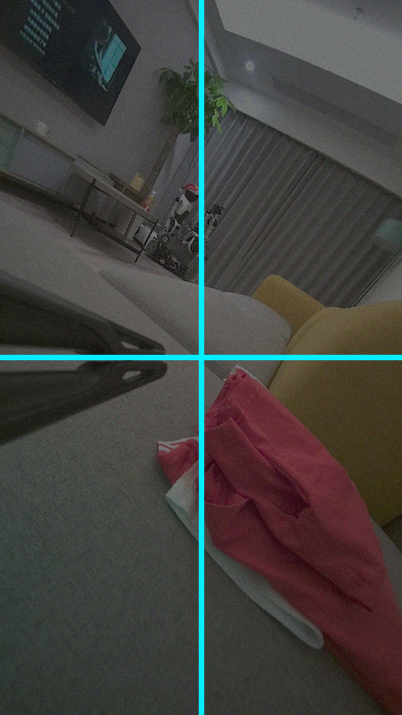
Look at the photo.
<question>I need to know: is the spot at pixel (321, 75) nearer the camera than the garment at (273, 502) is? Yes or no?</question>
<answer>No</answer>
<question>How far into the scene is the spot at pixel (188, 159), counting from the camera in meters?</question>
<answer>3.79 m</answer>
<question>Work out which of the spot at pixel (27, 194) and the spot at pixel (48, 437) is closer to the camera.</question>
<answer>The spot at pixel (48, 437)</answer>
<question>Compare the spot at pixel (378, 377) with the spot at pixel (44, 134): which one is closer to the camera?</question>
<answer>The spot at pixel (378, 377)</answer>
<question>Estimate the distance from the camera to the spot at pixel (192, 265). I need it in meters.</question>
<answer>3.52 m</answer>
